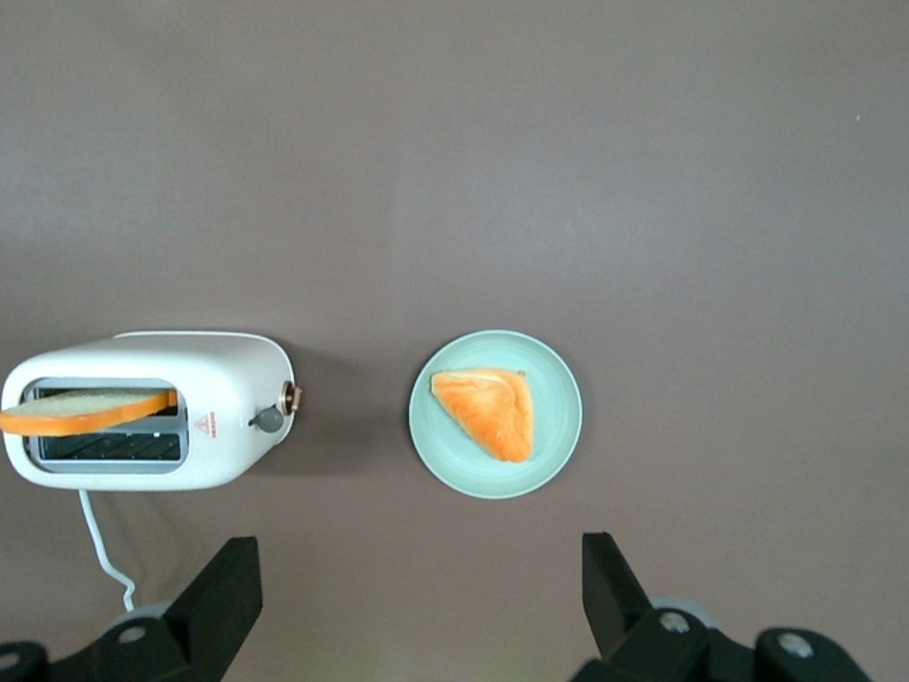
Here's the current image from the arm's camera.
[INFO] the toaster side-to-side offset relative to the gripper: left by 195 mm
[INFO] camera-to-toaster distance: 492 mm
